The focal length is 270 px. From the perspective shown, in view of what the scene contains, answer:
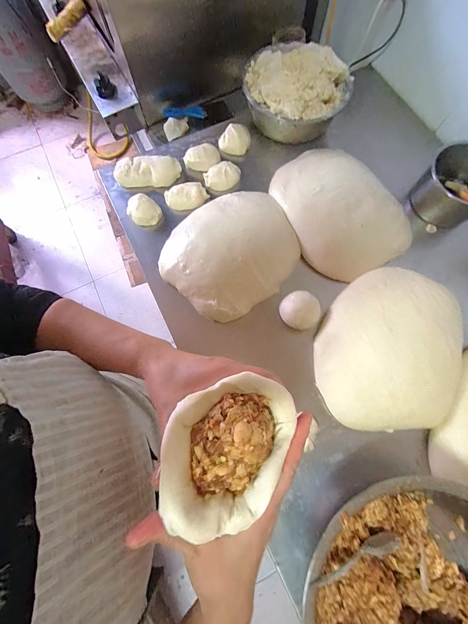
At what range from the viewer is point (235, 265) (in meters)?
0.534

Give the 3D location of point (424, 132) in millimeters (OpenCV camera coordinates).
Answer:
(501, -474, 723)

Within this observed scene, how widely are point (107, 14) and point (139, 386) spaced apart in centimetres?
101.0

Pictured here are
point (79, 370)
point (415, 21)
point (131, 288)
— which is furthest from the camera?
point (131, 288)

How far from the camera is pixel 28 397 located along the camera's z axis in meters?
0.198

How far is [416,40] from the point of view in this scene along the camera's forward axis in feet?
2.338

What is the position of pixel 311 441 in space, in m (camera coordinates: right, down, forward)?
(0.138, 0.229, 0.484)

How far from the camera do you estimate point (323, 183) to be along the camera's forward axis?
1.936ft

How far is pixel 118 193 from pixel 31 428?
60.4cm

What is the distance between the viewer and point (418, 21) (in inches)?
26.61

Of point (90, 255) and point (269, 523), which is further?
point (90, 255)

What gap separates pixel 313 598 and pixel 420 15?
1190 millimetres

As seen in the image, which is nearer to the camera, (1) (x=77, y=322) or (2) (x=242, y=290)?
(1) (x=77, y=322)

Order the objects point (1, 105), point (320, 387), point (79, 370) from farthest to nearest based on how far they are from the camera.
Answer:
1. point (1, 105)
2. point (320, 387)
3. point (79, 370)

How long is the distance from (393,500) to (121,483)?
46.7 cm

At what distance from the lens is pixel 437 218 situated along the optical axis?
0.628m

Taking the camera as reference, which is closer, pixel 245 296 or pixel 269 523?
pixel 269 523

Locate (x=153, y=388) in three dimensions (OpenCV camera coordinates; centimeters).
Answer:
(-7.0, 6.7, 23.8)

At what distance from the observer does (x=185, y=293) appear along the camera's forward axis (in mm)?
547

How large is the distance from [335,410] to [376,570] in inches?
8.86

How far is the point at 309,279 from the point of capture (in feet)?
1.982

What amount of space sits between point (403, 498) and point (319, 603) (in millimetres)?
209

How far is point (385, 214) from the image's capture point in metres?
0.580
